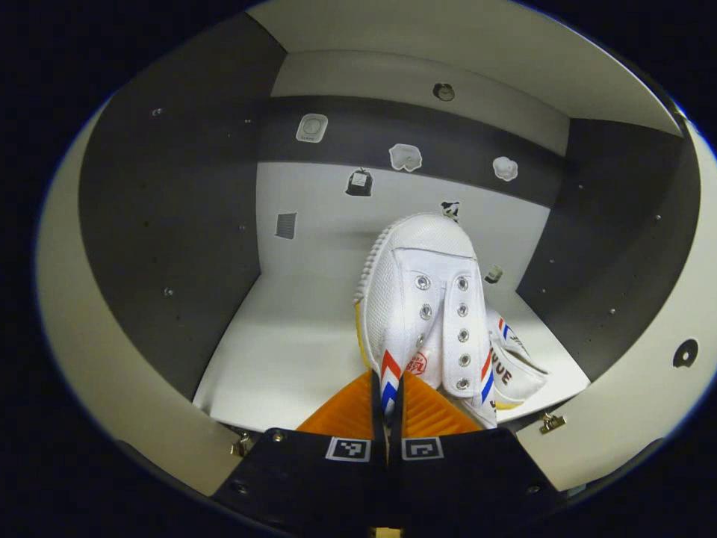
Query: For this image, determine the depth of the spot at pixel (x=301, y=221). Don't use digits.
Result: nineteen centimetres
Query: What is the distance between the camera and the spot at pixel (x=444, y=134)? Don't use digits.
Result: fifteen centimetres
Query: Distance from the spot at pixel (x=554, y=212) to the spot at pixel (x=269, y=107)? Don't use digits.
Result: twenty-nine centimetres
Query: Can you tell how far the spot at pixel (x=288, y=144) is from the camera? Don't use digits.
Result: sixteen centimetres
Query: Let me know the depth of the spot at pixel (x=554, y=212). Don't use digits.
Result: eighteen centimetres
